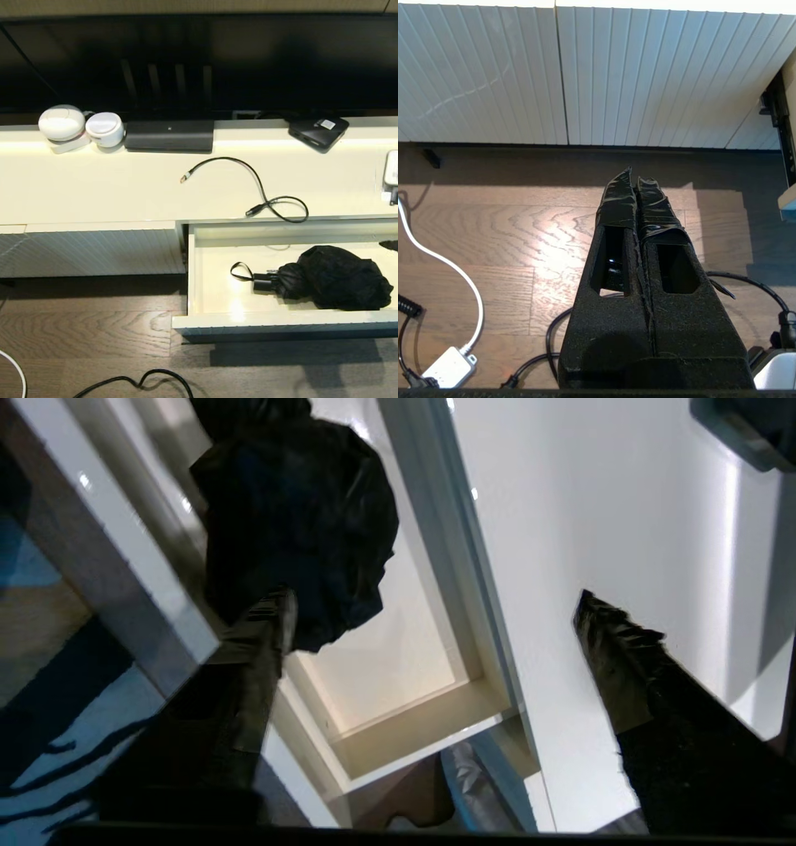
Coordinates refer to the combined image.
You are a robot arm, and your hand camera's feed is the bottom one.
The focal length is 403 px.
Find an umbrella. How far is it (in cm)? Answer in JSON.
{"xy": [298, 516], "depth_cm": 25.9}
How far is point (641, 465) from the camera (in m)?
0.272
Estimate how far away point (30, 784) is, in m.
0.675
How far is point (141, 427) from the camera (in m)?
0.250
